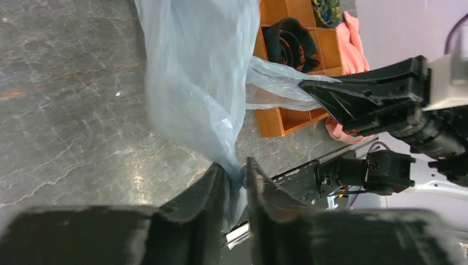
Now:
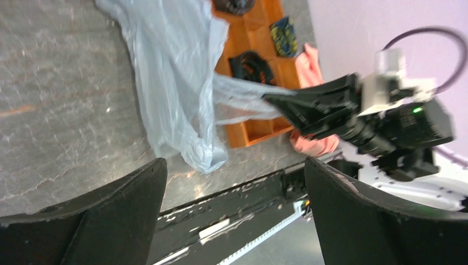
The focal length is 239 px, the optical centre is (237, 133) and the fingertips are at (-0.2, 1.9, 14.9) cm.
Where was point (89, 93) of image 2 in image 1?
[94, 73]
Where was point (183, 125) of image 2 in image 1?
[209, 121]
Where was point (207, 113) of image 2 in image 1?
[239, 102]
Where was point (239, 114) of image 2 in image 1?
[273, 100]
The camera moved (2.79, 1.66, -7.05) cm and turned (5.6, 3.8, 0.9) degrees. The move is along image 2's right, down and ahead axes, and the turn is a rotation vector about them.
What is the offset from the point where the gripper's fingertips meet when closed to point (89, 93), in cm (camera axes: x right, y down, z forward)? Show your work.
Match in image 1: (94, 73)
Lens distortion: small
Without the rotation = (94, 73) rotated by (-5.6, -3.8, -0.9) degrees = (74, 98)
Parallax in x = 74 - 89 = -15 px
Pixels from centre = 74 - 237 = -163 px
Depth = (focal length × move right - pixels from centre × move ahead) / parallax = (239 × 2.79 - (-163) × (-7.05)) / (-15) = (666.81 - 1149.15) / (-15) = -482.34 / (-15) = 32.2 cm
Right of the camera ≈ -20.2 cm
Down from the camera ≈ -5.5 cm
Offset = (right, down, depth) - fingertips = (-20.2, -5.5, 32.2) - (-0.2, 1.9, 14.9) = (-20.0, -7.4, 17.3) cm
Between the fingers? no
